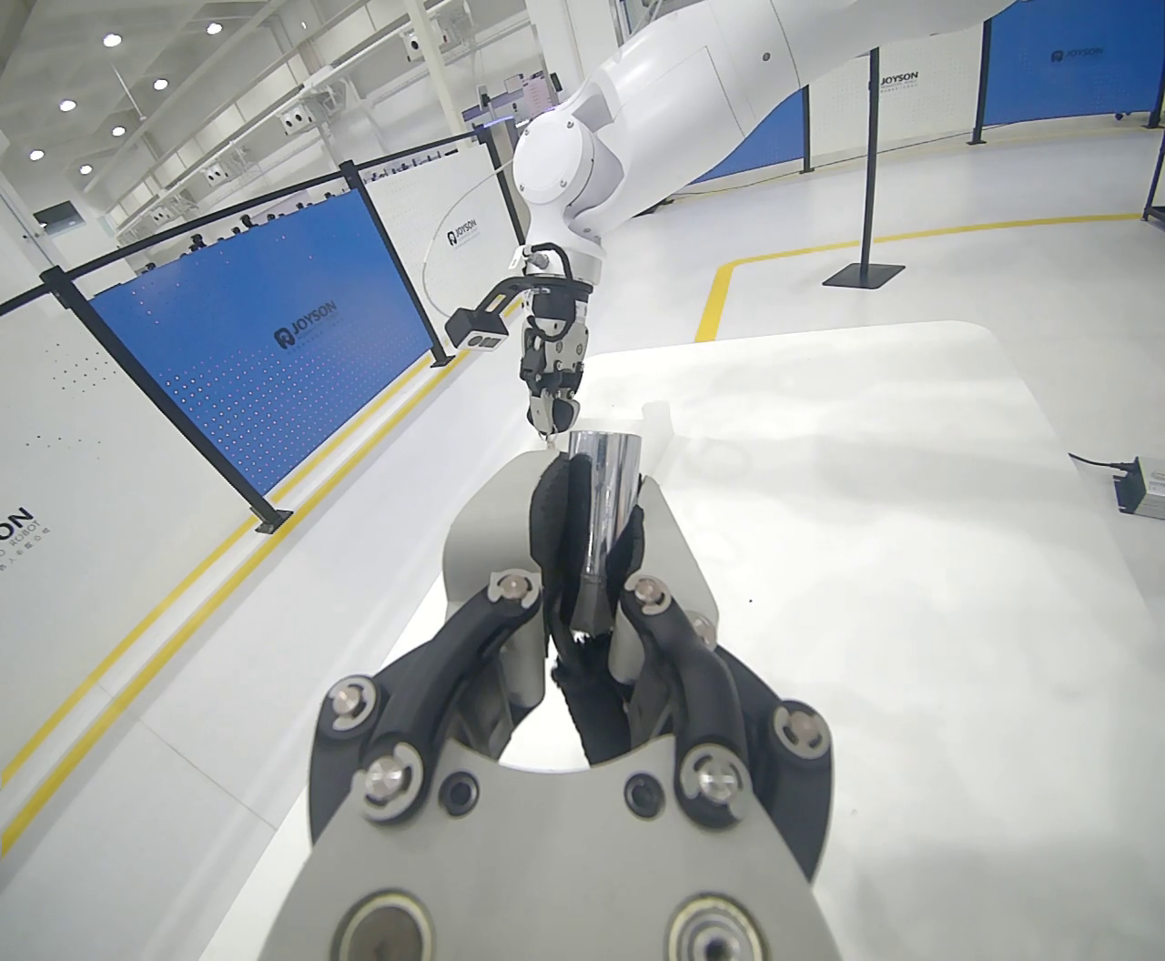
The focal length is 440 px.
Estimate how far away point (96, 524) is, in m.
1.497
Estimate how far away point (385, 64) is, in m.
4.433
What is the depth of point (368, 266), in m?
2.380
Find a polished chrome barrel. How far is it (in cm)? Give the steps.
Pixel: (604, 459)
Opposite edges: (605, 432), (605, 632)
Span in the image = 632 - 432 = 200 px
Actual span ≈ 5.0 cm
Distance = focal length · actual span / span in the image = 440 · 5.0 / 200 = 11.0 cm
